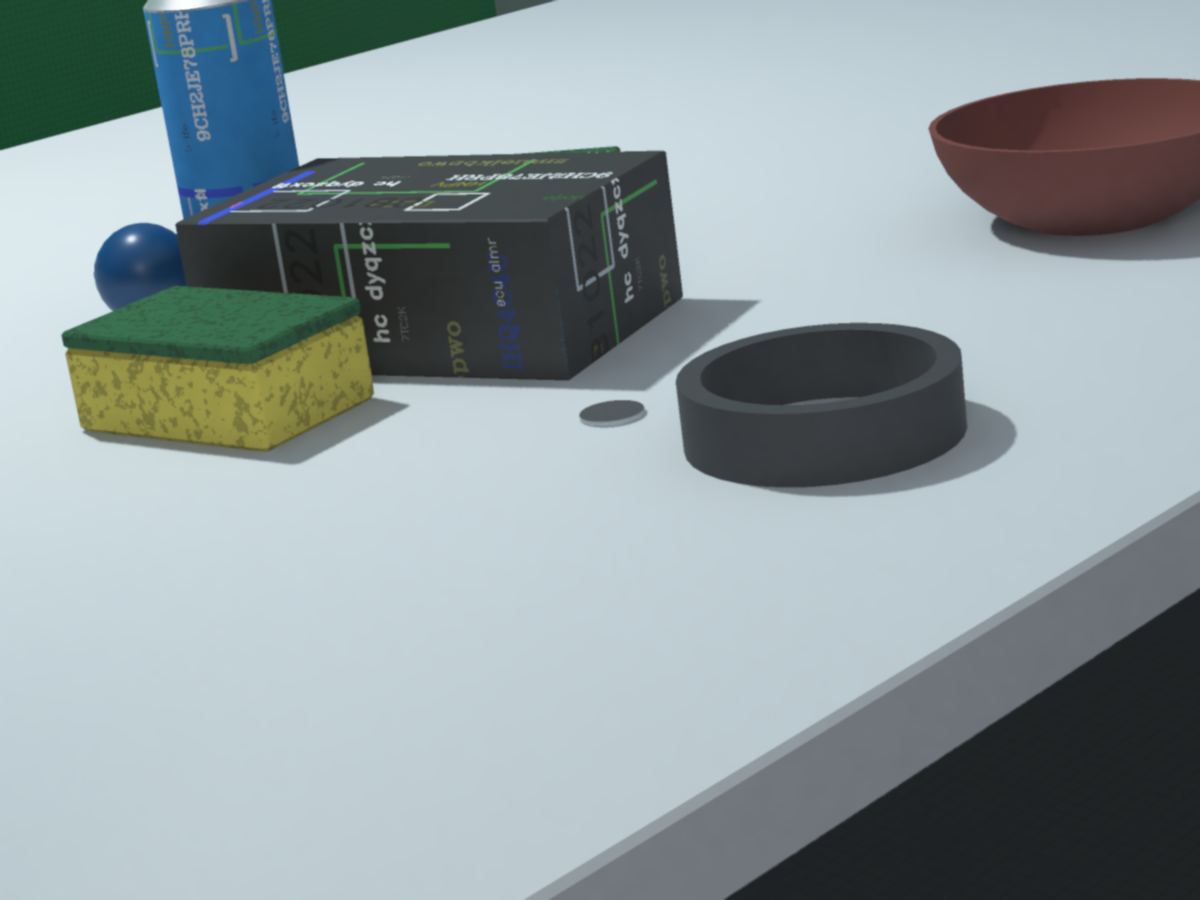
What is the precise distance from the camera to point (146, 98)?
4151 millimetres

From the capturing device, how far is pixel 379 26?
4630 mm

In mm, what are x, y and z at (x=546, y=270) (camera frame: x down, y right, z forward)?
(-64, -19, 833)

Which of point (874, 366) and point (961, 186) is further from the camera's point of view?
point (961, 186)

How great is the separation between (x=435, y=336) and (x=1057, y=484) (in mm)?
268

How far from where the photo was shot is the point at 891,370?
0.776 metres

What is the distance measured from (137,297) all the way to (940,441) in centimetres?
39.8

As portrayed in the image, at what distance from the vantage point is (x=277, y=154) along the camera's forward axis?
38.80 inches

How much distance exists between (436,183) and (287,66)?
11.878 feet

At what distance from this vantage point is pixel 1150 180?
90.2 centimetres

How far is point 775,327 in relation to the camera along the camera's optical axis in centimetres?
87.6

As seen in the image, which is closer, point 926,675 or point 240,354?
point 926,675

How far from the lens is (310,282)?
34.65 inches

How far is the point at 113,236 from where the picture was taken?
98.4 centimetres

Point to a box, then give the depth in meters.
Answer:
(459, 254), 0.847 meters

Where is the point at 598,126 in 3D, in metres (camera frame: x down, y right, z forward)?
(-0.178, -0.001, 1.279)

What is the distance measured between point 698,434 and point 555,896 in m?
0.253

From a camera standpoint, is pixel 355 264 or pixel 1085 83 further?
pixel 1085 83
